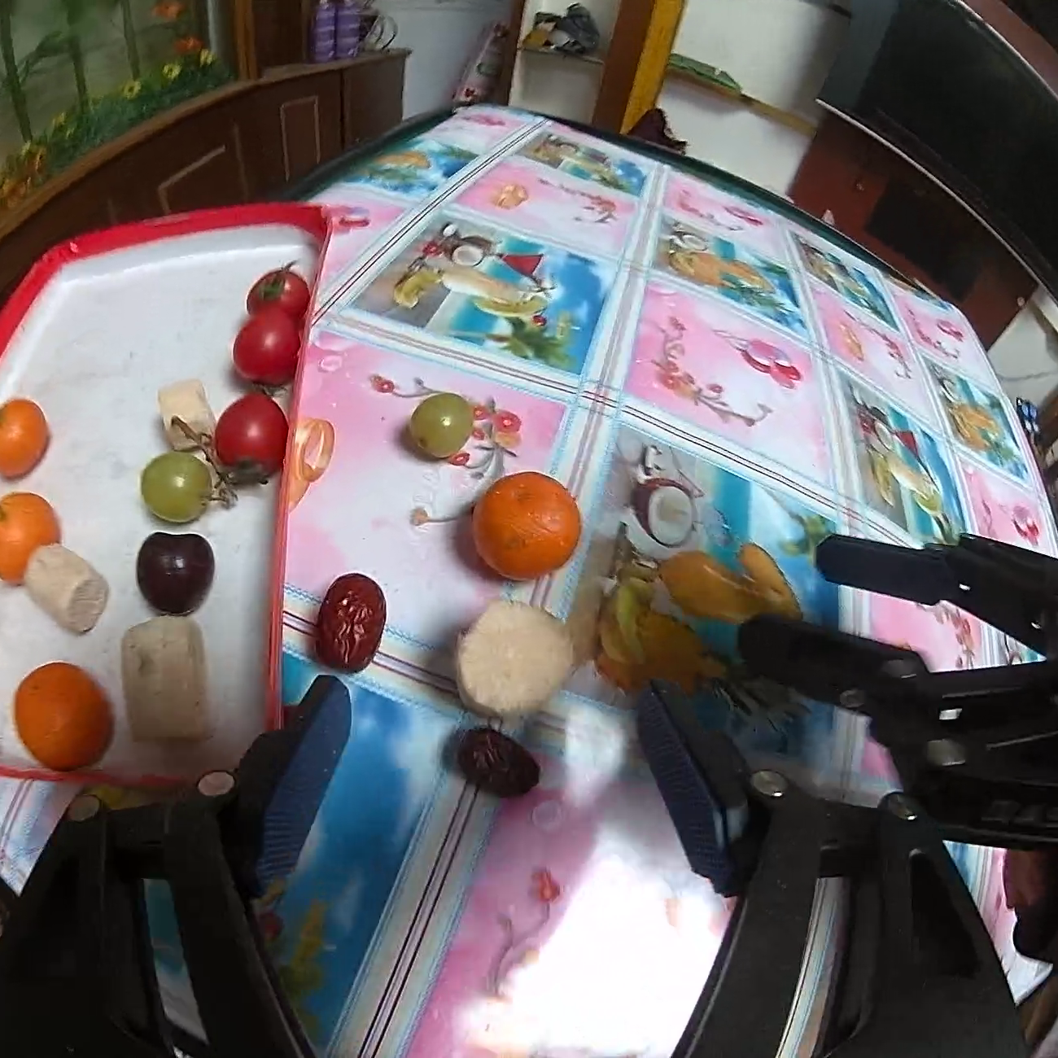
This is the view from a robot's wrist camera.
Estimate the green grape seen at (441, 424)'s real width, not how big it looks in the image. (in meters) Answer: about 0.023 meters
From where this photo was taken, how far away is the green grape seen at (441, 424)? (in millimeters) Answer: about 180 millimeters
